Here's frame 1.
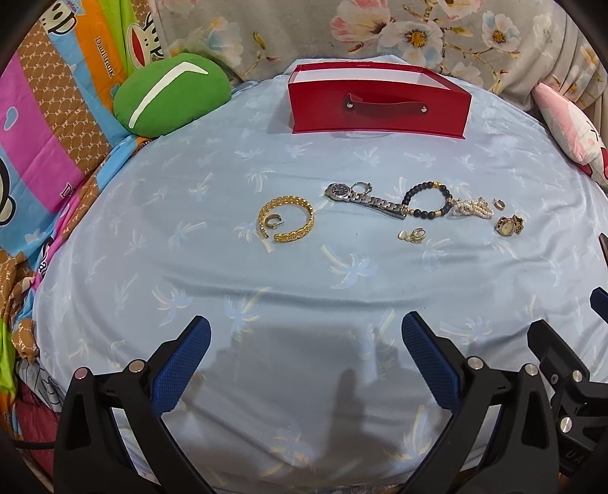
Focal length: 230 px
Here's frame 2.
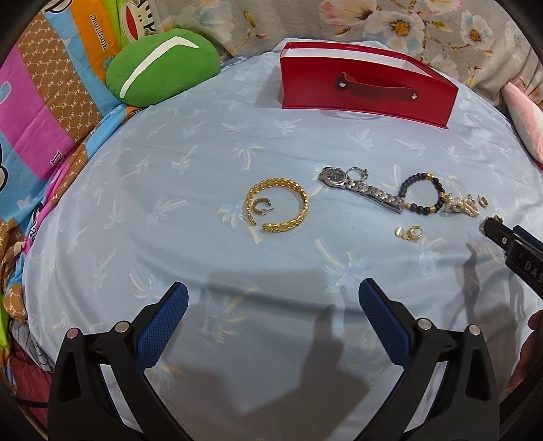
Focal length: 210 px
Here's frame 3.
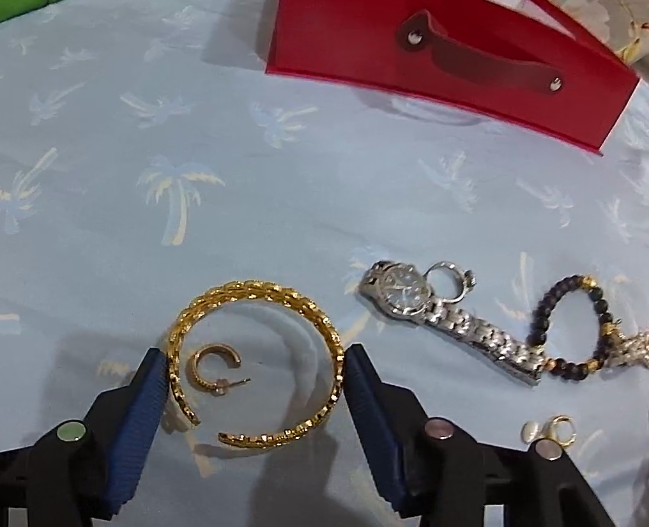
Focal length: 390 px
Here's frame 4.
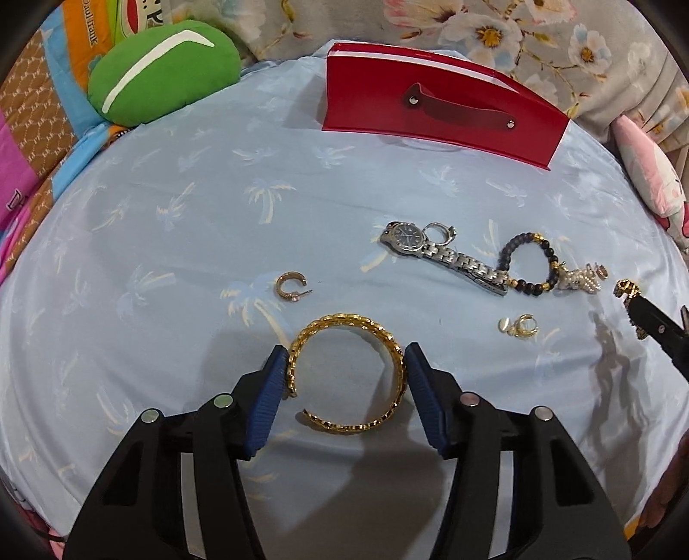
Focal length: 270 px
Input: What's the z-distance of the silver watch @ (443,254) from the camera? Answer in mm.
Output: 163
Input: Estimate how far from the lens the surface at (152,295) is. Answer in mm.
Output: 140
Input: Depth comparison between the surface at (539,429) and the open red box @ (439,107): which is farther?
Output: open red box @ (439,107)
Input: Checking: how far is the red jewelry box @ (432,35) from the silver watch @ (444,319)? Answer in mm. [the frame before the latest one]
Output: 172
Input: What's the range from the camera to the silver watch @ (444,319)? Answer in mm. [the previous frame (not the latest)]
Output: 158
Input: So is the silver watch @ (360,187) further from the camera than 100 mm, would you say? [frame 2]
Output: yes
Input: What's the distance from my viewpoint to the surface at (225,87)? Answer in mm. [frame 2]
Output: 419
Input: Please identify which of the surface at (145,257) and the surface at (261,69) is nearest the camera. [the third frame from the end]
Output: surface at (145,257)
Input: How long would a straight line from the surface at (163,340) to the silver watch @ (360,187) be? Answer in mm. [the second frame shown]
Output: 200
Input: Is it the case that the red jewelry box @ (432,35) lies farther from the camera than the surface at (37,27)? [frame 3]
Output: no
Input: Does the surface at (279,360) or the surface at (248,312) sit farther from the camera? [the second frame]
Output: surface at (248,312)
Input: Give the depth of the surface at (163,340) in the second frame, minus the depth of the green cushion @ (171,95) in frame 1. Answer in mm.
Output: -384
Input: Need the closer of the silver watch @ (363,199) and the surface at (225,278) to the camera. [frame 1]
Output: surface at (225,278)
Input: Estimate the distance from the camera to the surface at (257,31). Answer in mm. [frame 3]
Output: 304
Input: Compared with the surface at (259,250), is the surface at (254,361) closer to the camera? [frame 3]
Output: yes
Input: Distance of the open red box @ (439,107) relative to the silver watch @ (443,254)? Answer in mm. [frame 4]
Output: 169
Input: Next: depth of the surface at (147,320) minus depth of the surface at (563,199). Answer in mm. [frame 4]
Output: -104
